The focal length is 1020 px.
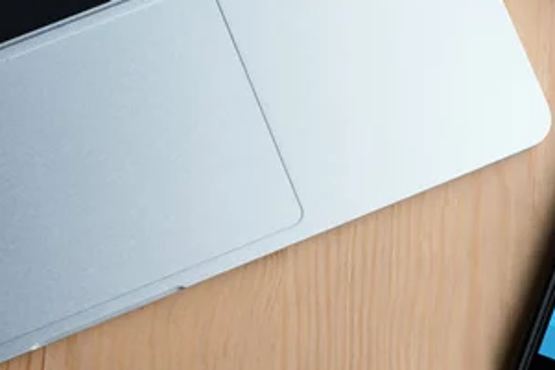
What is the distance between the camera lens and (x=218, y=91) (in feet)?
1.52

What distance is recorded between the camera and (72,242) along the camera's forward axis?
461 millimetres

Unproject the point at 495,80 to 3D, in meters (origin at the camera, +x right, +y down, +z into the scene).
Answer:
(0.10, -0.05, 0.46)

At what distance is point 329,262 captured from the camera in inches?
19.5

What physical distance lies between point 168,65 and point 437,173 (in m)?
0.13

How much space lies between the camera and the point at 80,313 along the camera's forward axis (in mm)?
462

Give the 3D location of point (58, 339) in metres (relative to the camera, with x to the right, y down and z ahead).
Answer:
(-0.10, 0.07, 0.48)

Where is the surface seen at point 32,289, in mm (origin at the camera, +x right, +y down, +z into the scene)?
(-107, 46, 461)

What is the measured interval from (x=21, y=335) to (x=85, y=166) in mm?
79

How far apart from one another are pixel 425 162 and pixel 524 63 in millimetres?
66

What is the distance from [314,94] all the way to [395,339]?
0.41 feet

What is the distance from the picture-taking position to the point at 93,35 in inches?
18.4

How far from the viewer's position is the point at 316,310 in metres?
0.49

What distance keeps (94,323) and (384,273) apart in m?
0.14

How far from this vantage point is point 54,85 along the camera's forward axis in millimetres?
467

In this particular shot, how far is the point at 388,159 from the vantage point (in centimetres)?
46

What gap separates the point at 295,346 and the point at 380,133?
113mm

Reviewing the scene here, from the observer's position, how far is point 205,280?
1.61 feet
